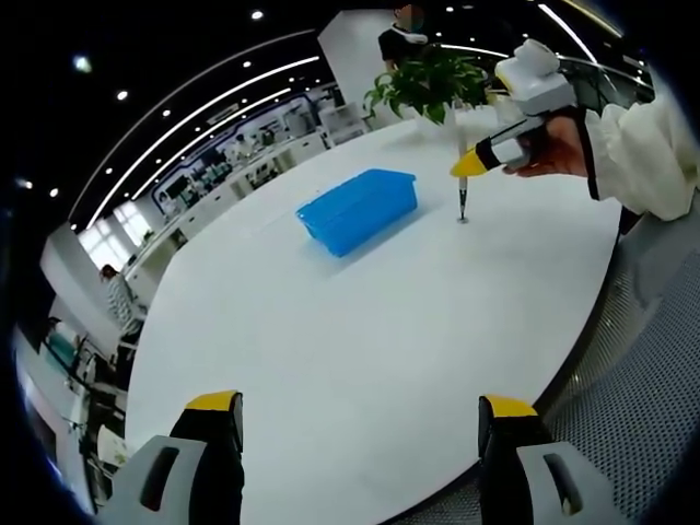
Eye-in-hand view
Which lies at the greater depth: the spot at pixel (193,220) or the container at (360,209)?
The spot at pixel (193,220)

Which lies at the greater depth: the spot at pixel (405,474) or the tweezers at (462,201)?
The tweezers at (462,201)

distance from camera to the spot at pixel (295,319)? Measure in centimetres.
26.5 centimetres

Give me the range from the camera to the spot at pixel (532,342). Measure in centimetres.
15.2 centimetres

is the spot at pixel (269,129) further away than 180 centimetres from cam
Yes

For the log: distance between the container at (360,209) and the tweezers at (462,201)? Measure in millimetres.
135 millimetres

